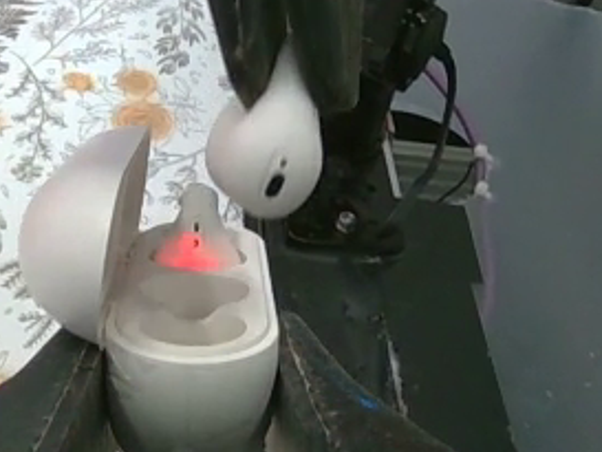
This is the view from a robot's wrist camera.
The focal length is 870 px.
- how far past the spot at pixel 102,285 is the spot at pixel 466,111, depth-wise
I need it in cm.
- 52.8 centimetres
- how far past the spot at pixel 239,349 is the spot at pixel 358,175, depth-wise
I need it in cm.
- 42.7 centimetres
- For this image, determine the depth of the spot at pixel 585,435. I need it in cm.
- 45.2 centimetres
